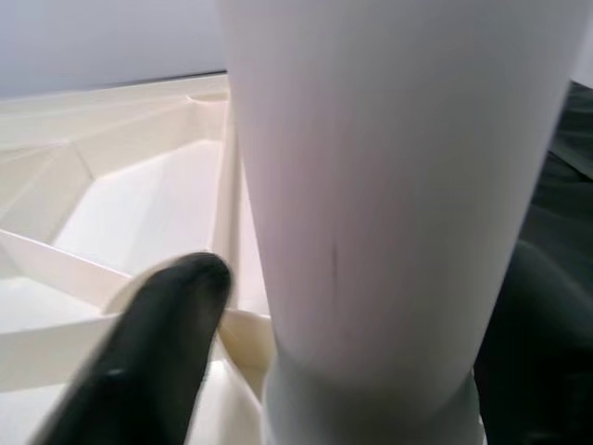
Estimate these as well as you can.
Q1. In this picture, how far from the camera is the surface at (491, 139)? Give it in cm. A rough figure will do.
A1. Estimated at 4 centimetres.

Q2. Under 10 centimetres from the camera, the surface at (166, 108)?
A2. No.

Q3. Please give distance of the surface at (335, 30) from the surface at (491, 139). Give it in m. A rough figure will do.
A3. Roughly 0.02 metres in a straight line.

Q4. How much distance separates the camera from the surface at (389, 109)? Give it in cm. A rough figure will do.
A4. Close to 4 centimetres.

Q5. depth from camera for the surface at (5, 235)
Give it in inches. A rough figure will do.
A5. About 7 inches.

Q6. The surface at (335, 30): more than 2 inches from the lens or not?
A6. No.

